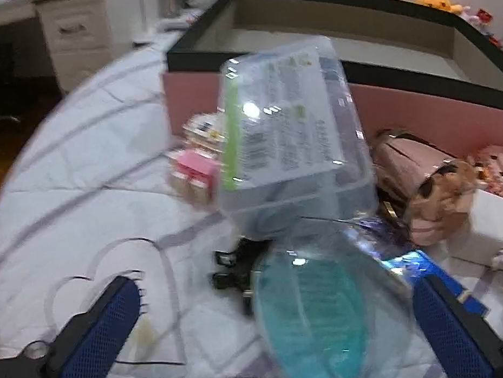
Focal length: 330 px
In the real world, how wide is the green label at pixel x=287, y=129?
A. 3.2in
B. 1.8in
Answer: B. 1.8in
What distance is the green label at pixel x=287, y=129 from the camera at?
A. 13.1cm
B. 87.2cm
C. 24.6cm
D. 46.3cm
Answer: A. 13.1cm
